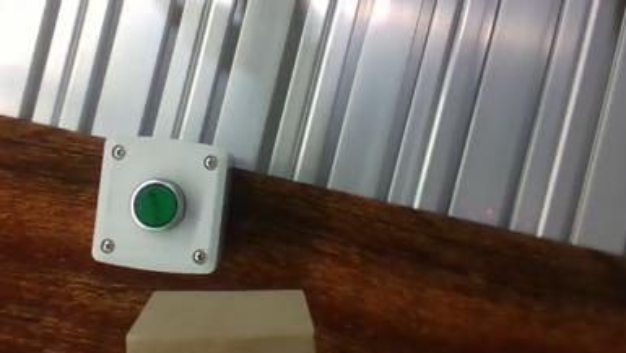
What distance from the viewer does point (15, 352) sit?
1.522 ft

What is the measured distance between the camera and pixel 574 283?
1.610ft

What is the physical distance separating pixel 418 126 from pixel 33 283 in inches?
10.69

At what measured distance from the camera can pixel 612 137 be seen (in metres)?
0.495

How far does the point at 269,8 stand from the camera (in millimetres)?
481

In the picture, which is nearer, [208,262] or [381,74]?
[208,262]

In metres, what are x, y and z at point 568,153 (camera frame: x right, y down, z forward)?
(0.163, -0.015, 0.493)

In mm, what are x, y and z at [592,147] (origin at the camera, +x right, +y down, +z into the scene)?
(178, -19, 494)

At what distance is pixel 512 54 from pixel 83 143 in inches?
11.23

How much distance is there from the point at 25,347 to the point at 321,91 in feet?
0.836

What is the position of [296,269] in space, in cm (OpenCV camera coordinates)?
(-1.1, 6.0, 47.8)

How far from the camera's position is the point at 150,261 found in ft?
1.316

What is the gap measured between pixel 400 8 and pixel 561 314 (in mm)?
221

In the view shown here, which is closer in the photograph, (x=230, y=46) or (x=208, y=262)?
(x=208, y=262)

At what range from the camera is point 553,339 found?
1.605ft

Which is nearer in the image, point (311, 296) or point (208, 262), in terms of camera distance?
point (208, 262)

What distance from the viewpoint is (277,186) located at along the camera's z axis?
47.8 cm

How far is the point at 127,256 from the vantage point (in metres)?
0.400

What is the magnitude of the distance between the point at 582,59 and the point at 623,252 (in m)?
0.126

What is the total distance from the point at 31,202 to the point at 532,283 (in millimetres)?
328

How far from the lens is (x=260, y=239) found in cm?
47.7
